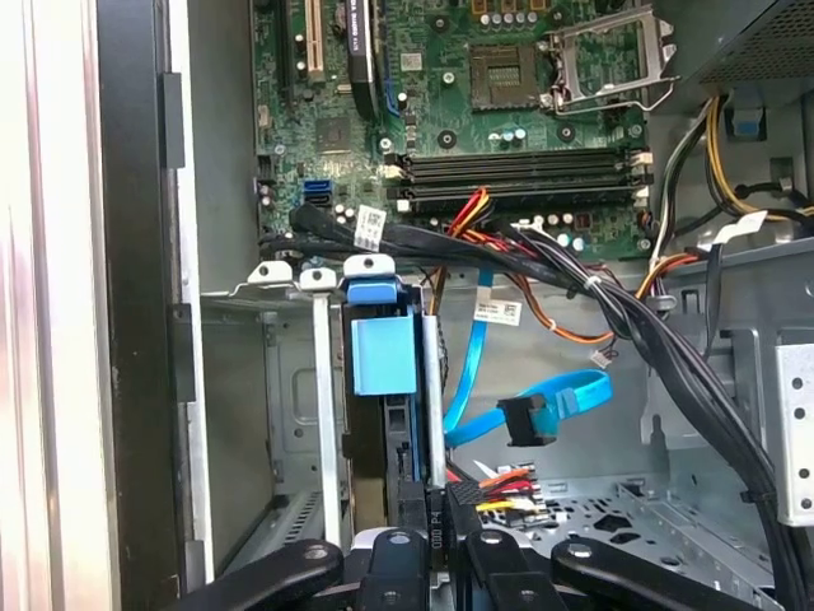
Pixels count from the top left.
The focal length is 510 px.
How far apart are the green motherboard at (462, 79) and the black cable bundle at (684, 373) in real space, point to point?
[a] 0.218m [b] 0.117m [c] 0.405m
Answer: a
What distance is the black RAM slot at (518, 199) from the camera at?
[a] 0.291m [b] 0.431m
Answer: a
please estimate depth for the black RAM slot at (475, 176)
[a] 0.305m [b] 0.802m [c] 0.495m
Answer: a
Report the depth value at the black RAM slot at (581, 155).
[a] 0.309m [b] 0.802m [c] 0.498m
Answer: a
